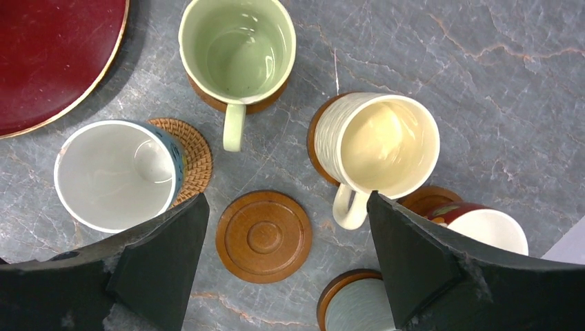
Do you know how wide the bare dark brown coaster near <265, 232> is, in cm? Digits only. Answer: 10.7
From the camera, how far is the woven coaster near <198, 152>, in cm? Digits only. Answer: 31.8
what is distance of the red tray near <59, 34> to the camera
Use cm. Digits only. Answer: 28.6
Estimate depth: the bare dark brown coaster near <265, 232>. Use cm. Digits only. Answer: 34.0
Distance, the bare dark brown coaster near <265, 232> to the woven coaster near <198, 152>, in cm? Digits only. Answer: 11.7
